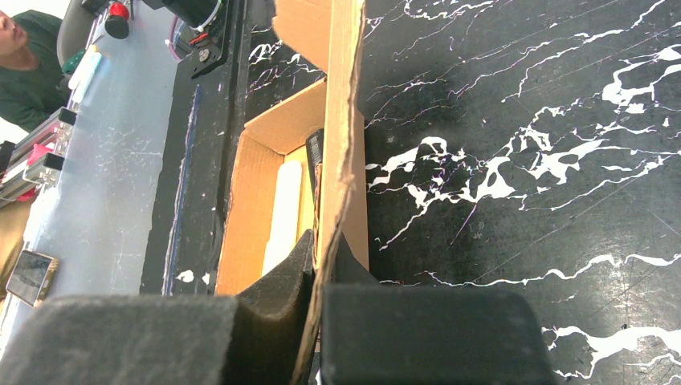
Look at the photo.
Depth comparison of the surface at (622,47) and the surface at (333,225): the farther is the surface at (622,47).
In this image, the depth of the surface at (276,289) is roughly 82 millimetres.
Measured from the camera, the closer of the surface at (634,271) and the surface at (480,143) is the surface at (634,271).
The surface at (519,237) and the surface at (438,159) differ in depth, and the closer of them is the surface at (519,237).
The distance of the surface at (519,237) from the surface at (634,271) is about 54 millimetres.
